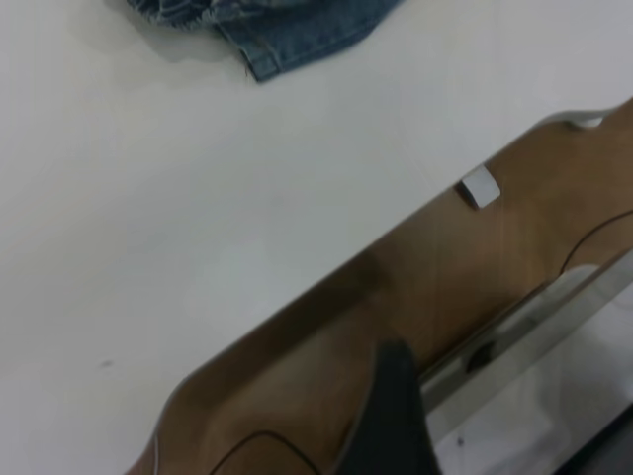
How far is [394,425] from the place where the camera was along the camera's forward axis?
3.69 inches

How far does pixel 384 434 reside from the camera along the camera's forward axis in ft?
0.298

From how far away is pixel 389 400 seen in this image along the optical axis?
0.101 meters
